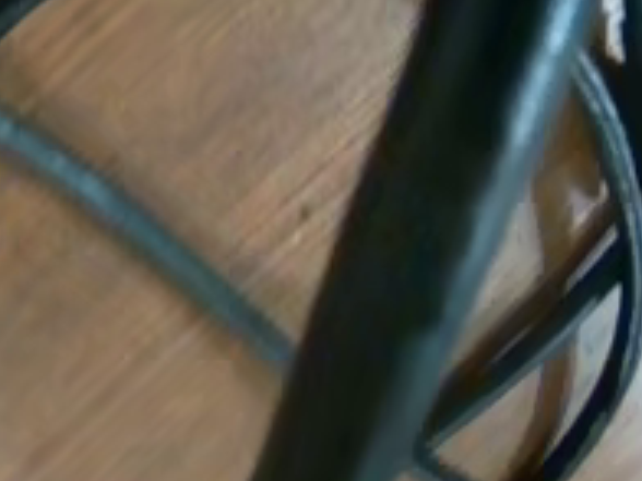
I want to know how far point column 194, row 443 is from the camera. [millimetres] 178 millimetres
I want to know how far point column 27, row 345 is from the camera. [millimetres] 162 millimetres
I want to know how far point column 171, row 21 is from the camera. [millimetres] 157 millimetres
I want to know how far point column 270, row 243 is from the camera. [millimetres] 173 millimetres
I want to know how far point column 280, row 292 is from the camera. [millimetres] 177 millimetres
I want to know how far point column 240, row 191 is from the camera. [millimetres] 169 millimetres
